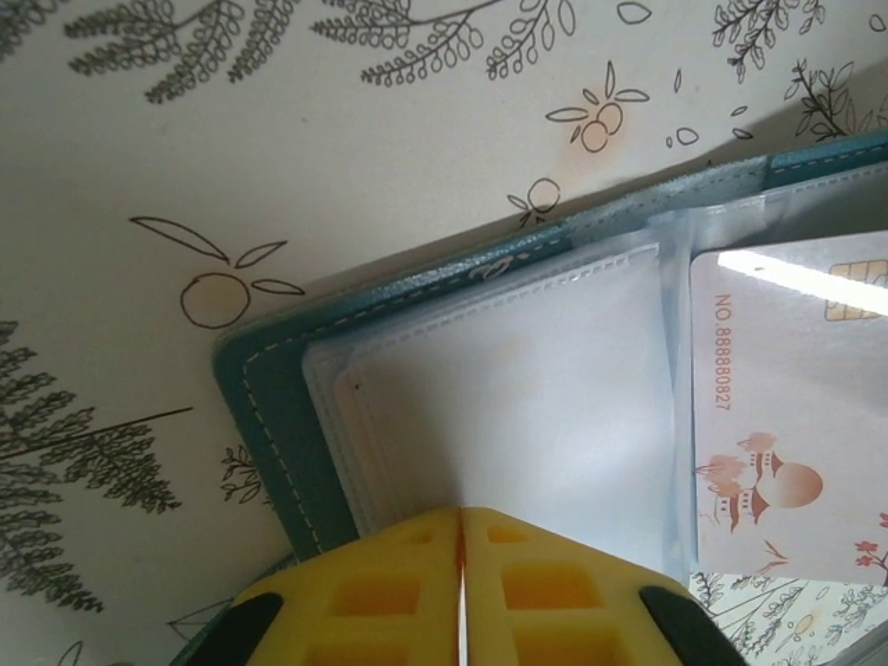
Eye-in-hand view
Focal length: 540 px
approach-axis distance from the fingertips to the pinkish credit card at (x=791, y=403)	2.1 centimeters.
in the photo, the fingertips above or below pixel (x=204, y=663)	Above.
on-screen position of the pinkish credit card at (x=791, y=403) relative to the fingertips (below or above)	Above.
